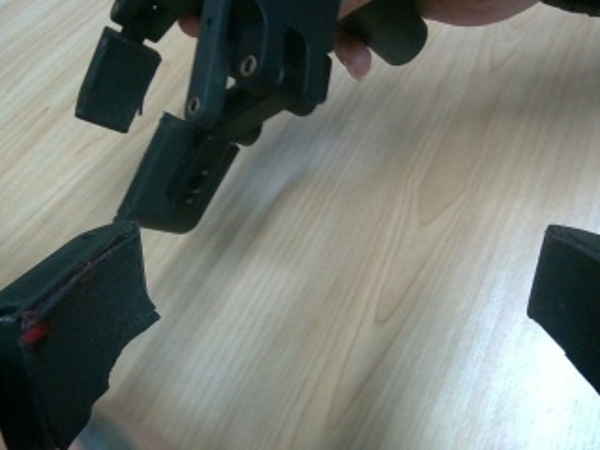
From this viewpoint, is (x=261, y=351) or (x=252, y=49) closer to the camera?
(x=252, y=49)

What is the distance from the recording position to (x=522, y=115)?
241 millimetres

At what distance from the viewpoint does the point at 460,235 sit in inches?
8.18

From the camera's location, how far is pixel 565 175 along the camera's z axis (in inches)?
8.56

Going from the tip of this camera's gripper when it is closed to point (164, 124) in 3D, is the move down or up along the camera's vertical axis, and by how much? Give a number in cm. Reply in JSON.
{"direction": "up", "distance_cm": 3.6}

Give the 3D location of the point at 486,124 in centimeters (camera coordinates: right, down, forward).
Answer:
(11.1, -6.0, 24.1)

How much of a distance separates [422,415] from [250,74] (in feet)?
0.49

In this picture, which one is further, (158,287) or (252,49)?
(158,287)

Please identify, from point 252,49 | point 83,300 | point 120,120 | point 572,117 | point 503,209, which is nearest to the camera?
point 83,300

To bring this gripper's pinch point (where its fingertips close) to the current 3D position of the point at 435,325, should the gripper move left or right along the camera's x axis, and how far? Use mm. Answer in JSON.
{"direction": "right", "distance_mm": 53}

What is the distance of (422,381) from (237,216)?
0.13 meters

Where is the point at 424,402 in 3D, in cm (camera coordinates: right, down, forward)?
(5.3, 7.5, 17.1)

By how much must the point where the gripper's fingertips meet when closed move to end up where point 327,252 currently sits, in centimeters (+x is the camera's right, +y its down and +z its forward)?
(0.5, 0.7, 9.9)

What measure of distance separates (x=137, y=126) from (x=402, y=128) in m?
0.18

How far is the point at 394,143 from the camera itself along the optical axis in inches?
9.57

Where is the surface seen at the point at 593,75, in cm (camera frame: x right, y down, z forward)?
(18.1, -9.2, 25.0)

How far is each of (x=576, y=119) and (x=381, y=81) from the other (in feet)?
0.39

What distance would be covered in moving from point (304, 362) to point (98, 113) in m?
0.15

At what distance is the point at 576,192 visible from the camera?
0.21m

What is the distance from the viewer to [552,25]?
277 mm

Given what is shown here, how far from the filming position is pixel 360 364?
0.598 feet

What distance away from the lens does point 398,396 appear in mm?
174

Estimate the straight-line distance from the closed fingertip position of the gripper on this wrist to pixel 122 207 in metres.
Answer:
0.07

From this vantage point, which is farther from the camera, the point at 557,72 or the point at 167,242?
the point at 557,72

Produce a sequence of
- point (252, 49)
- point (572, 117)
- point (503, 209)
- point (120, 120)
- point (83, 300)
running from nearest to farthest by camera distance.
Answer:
point (83, 300)
point (252, 49)
point (120, 120)
point (503, 209)
point (572, 117)

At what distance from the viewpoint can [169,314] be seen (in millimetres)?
206

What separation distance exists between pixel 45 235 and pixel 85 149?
6.7 cm
